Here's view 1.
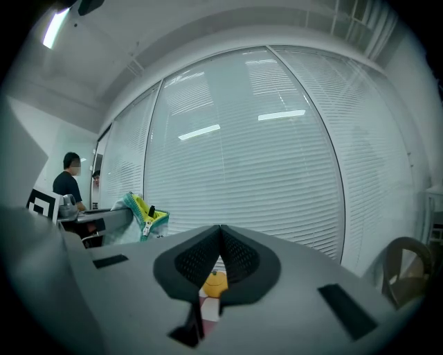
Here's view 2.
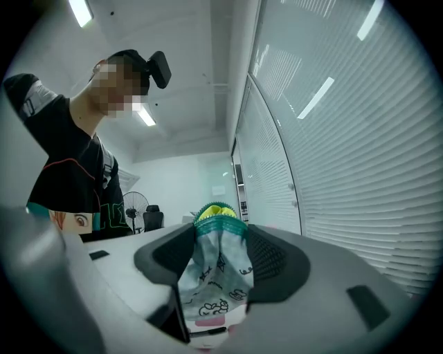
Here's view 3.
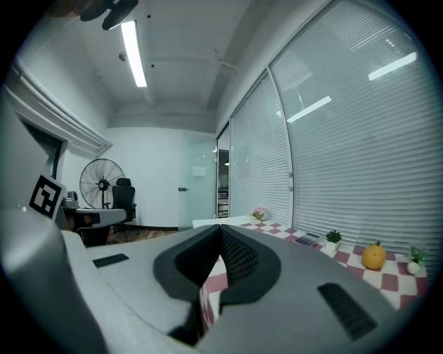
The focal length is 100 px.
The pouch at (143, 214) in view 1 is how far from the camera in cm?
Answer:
16.3 cm or so.
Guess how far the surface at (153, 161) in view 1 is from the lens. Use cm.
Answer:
Depth: 62.2 cm.
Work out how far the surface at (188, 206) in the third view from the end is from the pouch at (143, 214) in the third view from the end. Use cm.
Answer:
35.4 cm or so.
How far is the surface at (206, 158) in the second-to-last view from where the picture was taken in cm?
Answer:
Estimated at 269.4 cm.
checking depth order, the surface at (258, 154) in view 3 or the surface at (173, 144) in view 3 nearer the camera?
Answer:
the surface at (258, 154) in view 3
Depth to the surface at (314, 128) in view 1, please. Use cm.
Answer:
I'd estimate 37.3 cm.
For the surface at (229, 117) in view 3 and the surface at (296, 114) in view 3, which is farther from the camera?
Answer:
The surface at (229, 117) in view 3 is more distant.
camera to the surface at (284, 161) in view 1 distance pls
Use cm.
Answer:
Around 40.4 cm.
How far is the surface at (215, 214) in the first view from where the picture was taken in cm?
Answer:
The camera is 46.3 cm from the surface at (215, 214) in the first view.
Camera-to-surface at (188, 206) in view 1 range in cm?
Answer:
Approximately 50.6 cm.
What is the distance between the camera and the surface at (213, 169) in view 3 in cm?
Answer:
Looks like 248.8 cm.
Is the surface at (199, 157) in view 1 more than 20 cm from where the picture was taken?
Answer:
Yes
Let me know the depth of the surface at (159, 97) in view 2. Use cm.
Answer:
177.0 cm.
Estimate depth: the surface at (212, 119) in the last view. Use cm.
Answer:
Depth: 268.2 cm.
